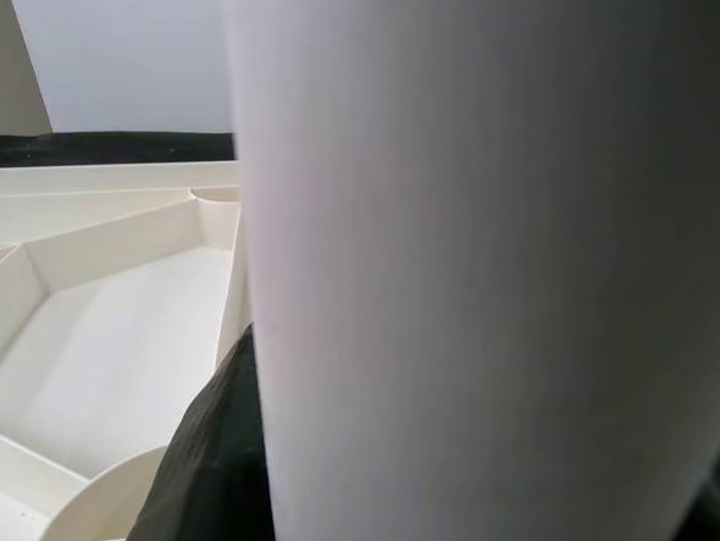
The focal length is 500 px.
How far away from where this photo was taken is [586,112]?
1.56 inches

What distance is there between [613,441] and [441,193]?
0.035 meters

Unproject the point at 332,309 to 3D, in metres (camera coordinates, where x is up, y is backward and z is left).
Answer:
(-0.004, -0.051, 0.003)

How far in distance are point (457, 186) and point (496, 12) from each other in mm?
14

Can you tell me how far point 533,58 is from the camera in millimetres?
38

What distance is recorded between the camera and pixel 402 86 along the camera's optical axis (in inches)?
1.58

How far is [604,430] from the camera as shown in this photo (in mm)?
54

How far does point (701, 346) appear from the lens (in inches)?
2.02

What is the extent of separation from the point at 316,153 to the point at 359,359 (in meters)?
0.021

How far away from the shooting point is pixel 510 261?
0.149 ft

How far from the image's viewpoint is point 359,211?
0.046m

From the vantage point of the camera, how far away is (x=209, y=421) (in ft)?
0.208

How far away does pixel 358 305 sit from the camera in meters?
0.050

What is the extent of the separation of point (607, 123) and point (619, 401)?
0.029 meters

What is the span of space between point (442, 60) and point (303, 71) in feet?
0.040

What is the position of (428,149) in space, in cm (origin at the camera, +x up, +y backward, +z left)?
(1.0, -4.2, -0.6)

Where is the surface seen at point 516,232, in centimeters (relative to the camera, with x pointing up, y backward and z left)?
(0.3, -4.4, -1.4)
